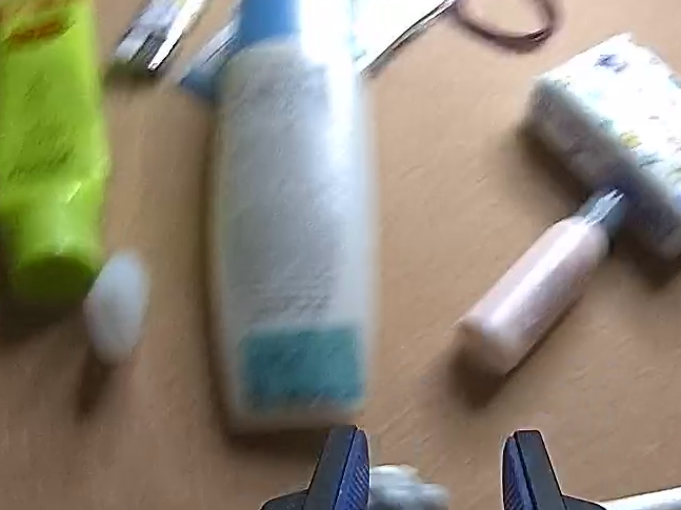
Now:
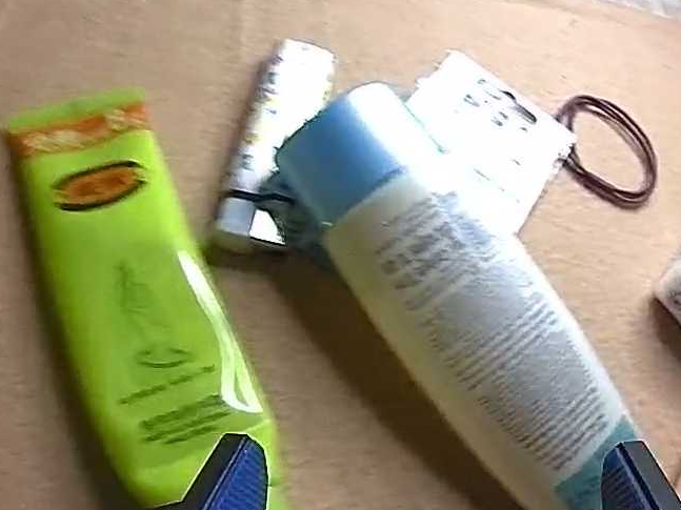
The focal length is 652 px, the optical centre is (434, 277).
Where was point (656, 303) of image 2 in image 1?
[525, 123]
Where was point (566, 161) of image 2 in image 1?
[449, 12]
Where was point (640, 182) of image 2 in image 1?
[535, 29]
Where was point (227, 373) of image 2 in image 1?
[83, 139]
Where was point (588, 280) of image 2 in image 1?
[450, 102]
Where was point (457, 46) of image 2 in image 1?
out of view
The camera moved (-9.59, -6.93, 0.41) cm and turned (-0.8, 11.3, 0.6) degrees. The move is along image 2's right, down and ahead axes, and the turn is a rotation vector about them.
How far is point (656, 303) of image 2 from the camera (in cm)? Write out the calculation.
Match in image 1: (525, 123)
Lens distortion: too large to triangulate
Depth by eye ≈ 23.5 cm
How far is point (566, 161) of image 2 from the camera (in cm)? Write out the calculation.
Match in image 1: (449, 12)
Lens distortion: too large to triangulate
Depth by eye ≈ 24.8 cm
